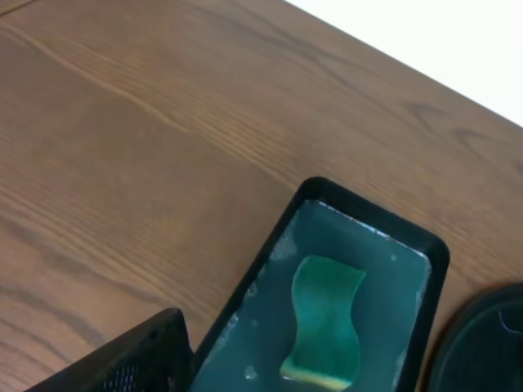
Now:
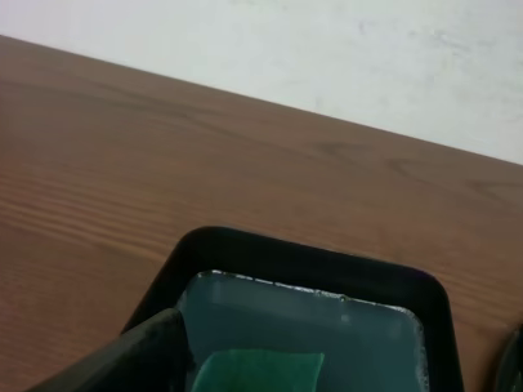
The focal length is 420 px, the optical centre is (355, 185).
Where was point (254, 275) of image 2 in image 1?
[339, 209]
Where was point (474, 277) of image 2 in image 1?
[482, 245]
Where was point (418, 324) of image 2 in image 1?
[429, 267]
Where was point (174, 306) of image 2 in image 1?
[292, 218]
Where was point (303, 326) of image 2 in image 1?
[360, 249]
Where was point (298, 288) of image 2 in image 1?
[363, 224]
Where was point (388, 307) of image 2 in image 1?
[414, 251]
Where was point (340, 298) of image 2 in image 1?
[387, 237]
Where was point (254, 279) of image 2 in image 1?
[338, 212]
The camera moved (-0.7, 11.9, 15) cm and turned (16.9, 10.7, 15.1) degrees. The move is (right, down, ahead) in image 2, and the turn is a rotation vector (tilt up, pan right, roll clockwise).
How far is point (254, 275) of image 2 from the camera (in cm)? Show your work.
Match in image 1: (339, 209)
Lens distortion: small
Corrected for the turn = (339, 209) rotated by (-16.9, -10.7, -15.1) degrees = (281, 355)
Shift in y = 355 − 275 = 80 px
Pixels from centre = 355 − 185 = 170 px
Depth = (focal length × move down − pixels from centre × move ahead) / shift = (420 × 11.9 − 170 × 15) / 80 = (4998 − 2550) / 80 = 2448 / 80 = 30.6 cm
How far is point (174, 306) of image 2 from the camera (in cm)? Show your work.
Match in image 1: (292, 218)
Lens distortion: small
Corrected for the turn = (292, 218) rotated by (-16.9, -10.7, -15.1) degrees = (231, 382)
Shift in y = 382 − 306 = 76 px
Pixels from centre = 382 − 185 = 197 px
Depth = (focal length × move down − pixels from centre × move ahead) / shift = (420 × 11.9 − 197 × 15) / 76 = (4998 − 2955) / 76 = 2043 / 76 = 26.9 cm
